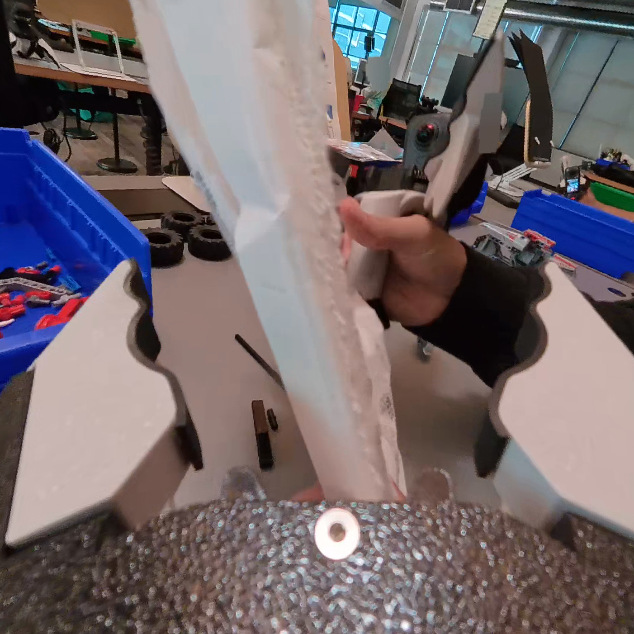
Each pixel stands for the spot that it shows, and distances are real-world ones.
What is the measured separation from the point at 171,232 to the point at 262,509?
443 mm

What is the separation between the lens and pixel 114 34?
1.378 meters

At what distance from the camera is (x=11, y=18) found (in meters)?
1.194

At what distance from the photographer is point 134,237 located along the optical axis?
27.0cm

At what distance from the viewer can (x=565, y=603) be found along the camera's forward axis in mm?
46

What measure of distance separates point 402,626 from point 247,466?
0.745 ft

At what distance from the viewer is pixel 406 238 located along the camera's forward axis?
0.716 feet

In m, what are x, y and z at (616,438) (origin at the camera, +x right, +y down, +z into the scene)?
(0.055, 0.022, 0.065)

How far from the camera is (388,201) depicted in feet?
0.756

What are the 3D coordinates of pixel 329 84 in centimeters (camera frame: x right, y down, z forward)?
(2.6, -41.6, 60.6)

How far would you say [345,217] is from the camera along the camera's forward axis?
21.1 centimetres

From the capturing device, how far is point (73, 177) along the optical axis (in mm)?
330

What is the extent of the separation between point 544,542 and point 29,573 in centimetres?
7.0

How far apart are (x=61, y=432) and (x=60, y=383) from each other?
1.4 centimetres

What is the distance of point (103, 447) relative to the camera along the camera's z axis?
0.070 metres

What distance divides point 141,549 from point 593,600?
5.7cm

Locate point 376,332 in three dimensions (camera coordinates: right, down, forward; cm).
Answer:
(3.0, 0.6, 17.6)
